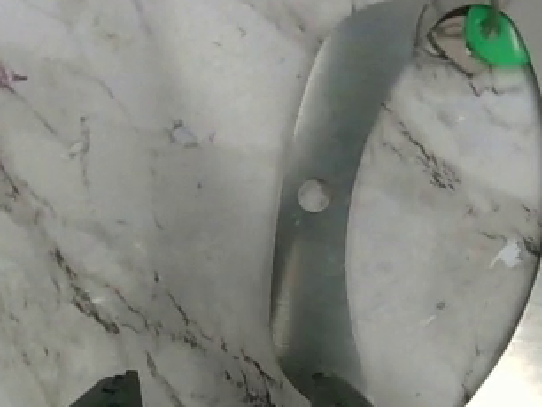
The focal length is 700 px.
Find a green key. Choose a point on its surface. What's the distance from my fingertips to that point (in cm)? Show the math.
Where the fingertips would meet: at (224, 395), depth: about 14.9 cm
Green key: at (491, 38), depth: about 18.7 cm
Forward = object depth - fingertip depth = 18.7 - 14.9 = 3.8 cm
Right of the fingertips: about 7.1 cm
Down from the fingertips: about -9.2 cm
Straight-line distance = sqrt(forward^2 + right^2 + down^2) = sqrt(3.8^2 + 7.1^2 + (-9.2)^2) = 12.2 cm
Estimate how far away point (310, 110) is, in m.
0.193
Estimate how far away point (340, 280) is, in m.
0.189
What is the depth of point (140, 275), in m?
0.195
